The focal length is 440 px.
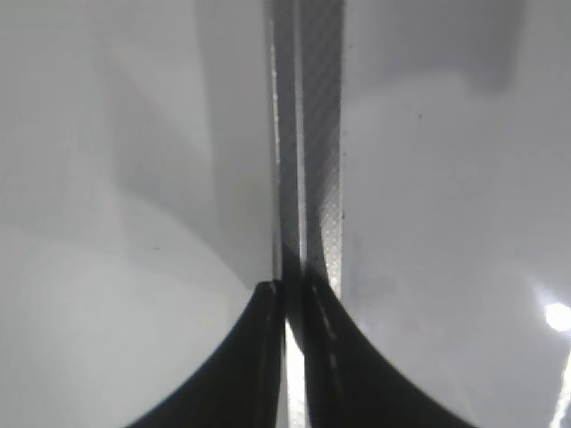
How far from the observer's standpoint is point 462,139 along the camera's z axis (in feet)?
0.373

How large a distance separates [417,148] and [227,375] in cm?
7.2

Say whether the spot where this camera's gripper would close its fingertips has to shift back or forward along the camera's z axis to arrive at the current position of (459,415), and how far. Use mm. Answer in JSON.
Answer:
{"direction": "forward", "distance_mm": 30}

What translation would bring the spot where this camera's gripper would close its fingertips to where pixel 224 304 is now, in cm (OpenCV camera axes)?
(-2.0, -0.5, 0.5)

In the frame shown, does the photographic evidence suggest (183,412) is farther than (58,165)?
No

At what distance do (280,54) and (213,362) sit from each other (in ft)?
0.222

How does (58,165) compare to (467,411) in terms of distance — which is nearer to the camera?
(58,165)

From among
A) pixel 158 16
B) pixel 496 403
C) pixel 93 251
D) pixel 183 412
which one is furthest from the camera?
pixel 496 403

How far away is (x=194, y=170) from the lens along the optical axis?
110mm

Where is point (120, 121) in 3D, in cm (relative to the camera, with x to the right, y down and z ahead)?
(-3.9, -1.8, 10.3)

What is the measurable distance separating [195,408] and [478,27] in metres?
0.100

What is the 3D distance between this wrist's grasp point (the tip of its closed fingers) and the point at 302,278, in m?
0.014

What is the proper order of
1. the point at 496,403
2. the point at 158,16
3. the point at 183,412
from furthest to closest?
1. the point at 496,403
2. the point at 158,16
3. the point at 183,412

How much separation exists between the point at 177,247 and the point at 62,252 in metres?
0.029

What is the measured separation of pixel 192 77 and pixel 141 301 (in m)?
0.063

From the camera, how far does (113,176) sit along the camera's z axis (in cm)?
10.8

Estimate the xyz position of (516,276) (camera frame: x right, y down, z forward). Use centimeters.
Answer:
(6.9, 2.3, 13.2)

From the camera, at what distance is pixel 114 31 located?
9.6cm

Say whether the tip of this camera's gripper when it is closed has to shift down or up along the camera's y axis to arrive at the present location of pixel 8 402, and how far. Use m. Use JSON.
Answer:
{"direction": "down", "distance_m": 0.025}

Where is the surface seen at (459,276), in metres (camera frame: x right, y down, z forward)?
(0.051, 0.023, 0.129)

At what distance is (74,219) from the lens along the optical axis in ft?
0.366

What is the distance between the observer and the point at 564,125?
0.115 metres

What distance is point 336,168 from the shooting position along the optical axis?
0.371 feet

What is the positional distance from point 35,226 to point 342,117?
8.1cm

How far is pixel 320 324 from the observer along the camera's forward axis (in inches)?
3.67

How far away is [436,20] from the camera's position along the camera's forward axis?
0.102 metres

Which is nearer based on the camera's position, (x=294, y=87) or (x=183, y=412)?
(x=183, y=412)
